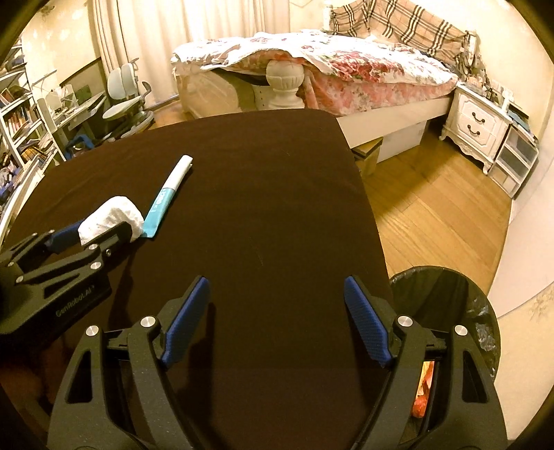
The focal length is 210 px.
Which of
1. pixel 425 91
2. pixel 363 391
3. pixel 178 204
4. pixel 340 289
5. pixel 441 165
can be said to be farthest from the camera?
pixel 441 165

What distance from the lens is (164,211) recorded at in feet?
0.549

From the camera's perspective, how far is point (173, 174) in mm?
185

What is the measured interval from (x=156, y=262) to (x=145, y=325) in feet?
0.281

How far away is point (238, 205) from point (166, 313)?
0.350 feet

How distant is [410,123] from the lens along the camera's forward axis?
3.056 ft

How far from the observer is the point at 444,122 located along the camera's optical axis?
1.267m

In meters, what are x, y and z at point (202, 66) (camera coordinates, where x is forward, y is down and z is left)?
(0.729, -0.716, 0.342)

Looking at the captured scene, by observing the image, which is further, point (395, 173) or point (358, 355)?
point (395, 173)

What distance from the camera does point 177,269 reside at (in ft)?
0.445

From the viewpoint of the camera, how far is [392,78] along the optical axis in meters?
0.584

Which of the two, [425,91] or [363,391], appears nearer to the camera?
[363,391]

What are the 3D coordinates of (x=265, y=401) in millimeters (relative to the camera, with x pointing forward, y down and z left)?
(83, 93, 6)

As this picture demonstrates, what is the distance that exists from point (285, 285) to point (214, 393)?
0.079m

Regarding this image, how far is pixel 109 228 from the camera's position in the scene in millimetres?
130

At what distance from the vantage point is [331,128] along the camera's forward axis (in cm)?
23.2
